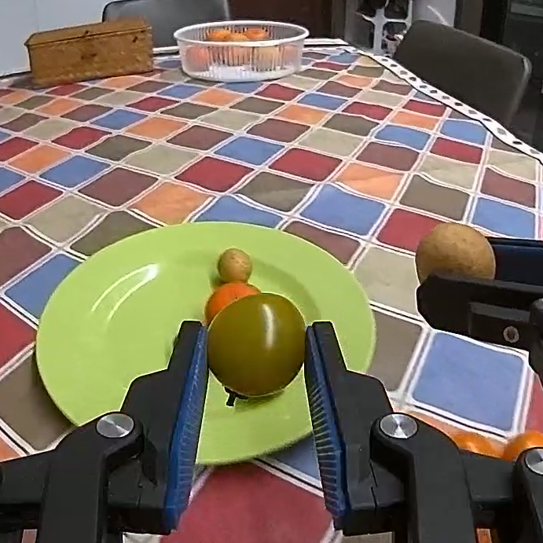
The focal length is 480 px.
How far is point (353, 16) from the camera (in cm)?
223.6
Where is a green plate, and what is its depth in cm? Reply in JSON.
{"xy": [110, 322], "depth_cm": 31.8}
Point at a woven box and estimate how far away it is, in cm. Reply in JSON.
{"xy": [119, 45], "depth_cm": 88.5}
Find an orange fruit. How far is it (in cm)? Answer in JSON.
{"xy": [529, 435], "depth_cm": 20.8}
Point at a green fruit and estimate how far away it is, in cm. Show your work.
Position in the image: (258, 332)
Edge pixels: (255, 295), (255, 397)
Apparent size = 397 - 295 = 102 px
Real size: about 2.7 cm
Distance from the camera = focal length * real size / apparent size = 480 * 2.7 / 102 = 12.7 cm
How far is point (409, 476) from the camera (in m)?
0.07
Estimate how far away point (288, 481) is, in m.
0.22
